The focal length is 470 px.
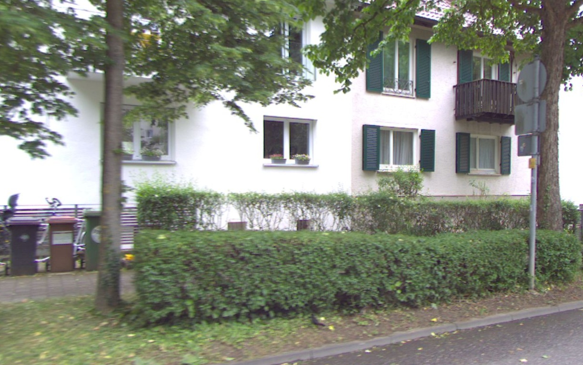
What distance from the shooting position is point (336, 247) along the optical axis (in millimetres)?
5304

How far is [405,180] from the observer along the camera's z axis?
1351 cm

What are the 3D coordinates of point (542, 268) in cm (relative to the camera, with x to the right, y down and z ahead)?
(408, 135, 752)

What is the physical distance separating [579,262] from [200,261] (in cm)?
750

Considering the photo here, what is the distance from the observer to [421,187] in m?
15.7

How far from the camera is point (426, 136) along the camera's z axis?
1569 centimetres

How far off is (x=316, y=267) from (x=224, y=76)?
86.9 inches

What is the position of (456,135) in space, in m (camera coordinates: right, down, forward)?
(5.79, -1.58, 16.42)

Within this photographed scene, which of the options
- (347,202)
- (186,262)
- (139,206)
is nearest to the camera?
(186,262)

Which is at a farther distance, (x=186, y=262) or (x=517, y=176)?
(x=517, y=176)

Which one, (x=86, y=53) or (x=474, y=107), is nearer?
(x=86, y=53)

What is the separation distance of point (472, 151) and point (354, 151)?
538cm

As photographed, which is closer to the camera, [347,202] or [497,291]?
[497,291]

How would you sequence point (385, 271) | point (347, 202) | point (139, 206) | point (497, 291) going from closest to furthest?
point (385, 271) < point (497, 291) < point (139, 206) < point (347, 202)

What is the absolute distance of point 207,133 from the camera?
11868mm

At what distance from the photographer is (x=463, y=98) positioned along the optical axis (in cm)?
1588

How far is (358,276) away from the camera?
5.45m

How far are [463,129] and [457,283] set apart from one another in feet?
37.6

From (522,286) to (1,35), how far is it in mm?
6943

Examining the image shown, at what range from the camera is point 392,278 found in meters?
5.76

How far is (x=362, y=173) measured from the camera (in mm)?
14557

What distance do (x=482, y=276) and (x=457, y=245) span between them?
2.64 ft

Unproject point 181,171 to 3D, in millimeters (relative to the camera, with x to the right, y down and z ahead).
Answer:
(-2708, -269, 11577)
